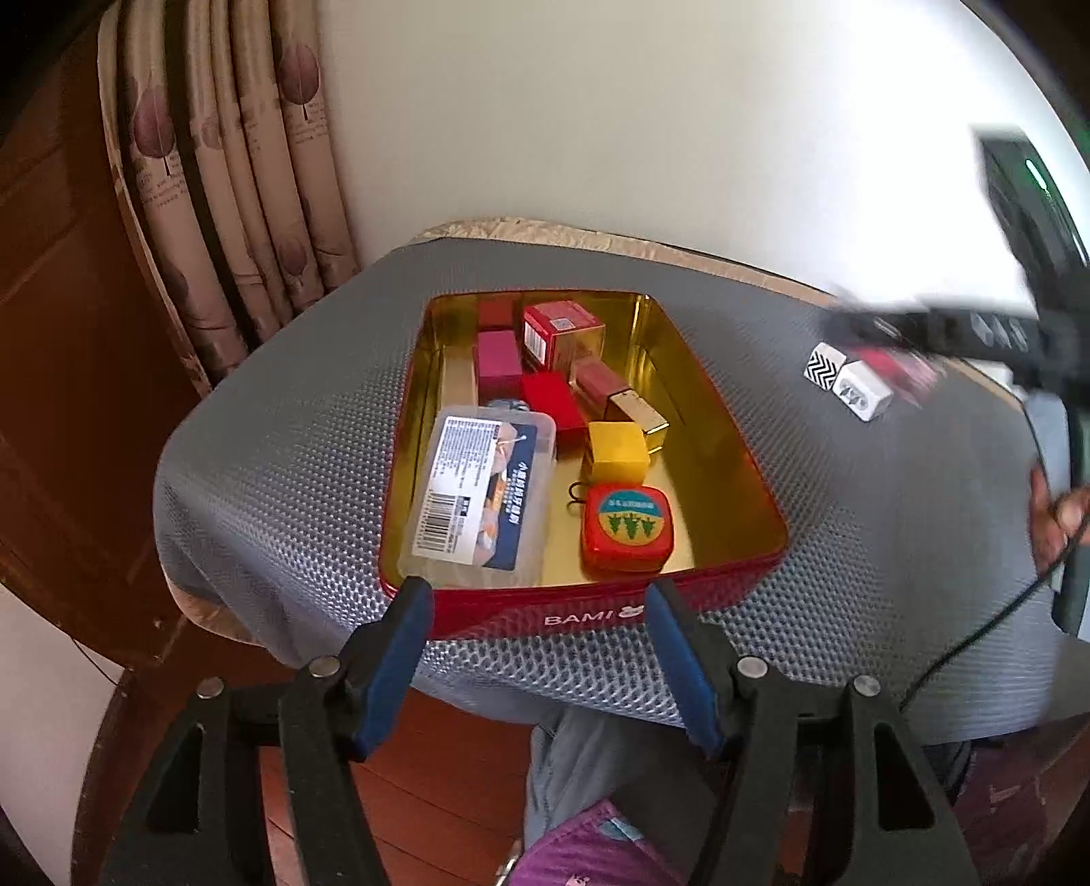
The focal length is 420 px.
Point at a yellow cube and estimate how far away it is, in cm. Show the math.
Location: (616, 449)
Edges: (618, 422), (618, 483)
Apparent size = 483 - 422 = 61 px
Real size ≈ 3.4 cm
Distance from the camera = focal length × real size / apparent size = 420 × 3.4 / 61 = 23.4 cm
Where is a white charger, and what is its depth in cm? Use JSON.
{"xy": [864, 397], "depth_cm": 27.2}
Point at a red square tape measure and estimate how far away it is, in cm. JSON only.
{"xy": [627, 528], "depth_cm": 19.4}
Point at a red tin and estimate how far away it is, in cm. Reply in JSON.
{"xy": [491, 617], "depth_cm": 15.5}
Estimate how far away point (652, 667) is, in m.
0.170
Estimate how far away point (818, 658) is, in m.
0.159
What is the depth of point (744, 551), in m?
0.190
